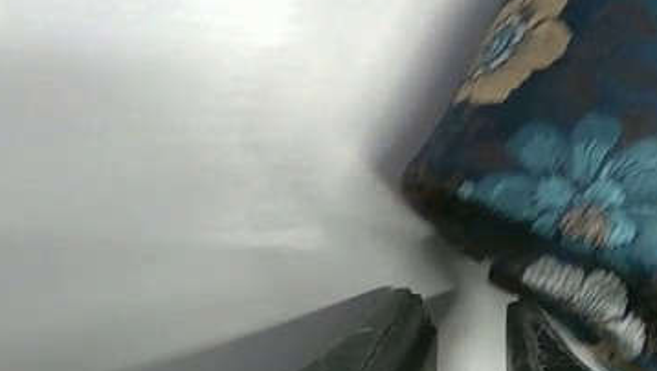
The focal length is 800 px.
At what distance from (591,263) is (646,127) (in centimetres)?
2.3

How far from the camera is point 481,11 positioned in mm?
158

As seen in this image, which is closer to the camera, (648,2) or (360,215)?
(648,2)

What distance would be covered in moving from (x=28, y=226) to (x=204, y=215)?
2.5 cm

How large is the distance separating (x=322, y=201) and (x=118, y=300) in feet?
0.121

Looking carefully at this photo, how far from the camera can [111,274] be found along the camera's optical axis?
0.390ft

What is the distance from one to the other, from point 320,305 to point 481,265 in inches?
1.61

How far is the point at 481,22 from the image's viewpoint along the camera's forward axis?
0.159 metres

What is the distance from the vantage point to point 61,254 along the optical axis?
0.115 meters

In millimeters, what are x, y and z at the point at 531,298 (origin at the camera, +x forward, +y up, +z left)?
(130, -19, -34)

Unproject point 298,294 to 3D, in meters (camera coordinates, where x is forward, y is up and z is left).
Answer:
(0.138, -0.018, 0.005)

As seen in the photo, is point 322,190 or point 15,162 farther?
point 322,190

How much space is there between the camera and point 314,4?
135mm

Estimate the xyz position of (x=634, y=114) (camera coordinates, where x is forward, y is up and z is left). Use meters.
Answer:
(0.117, 0.011, -0.047)

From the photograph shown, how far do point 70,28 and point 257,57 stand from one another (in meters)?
0.028

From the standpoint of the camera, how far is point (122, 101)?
11.8 cm

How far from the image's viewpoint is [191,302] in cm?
12.6

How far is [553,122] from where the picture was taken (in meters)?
0.119

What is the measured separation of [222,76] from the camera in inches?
4.97

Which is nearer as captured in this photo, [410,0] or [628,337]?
[628,337]
